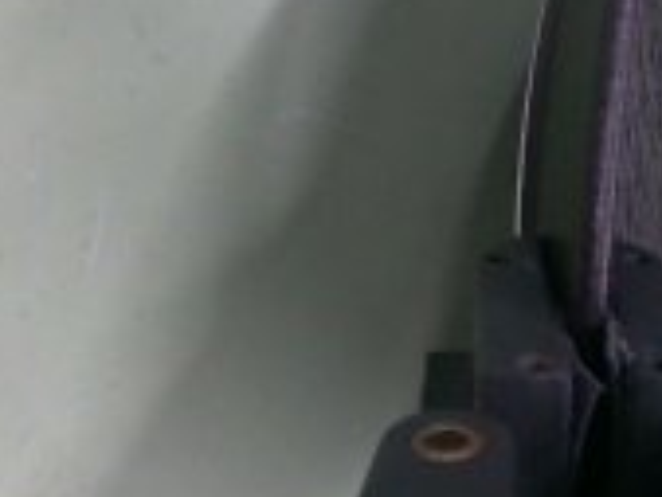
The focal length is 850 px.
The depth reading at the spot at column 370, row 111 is 0.161 metres.
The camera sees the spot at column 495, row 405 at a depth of 0.080 metres.
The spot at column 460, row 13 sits 0.169 metres from the camera.
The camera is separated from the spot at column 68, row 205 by 0.133 metres.
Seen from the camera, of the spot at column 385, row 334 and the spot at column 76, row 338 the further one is the spot at column 385, row 334.
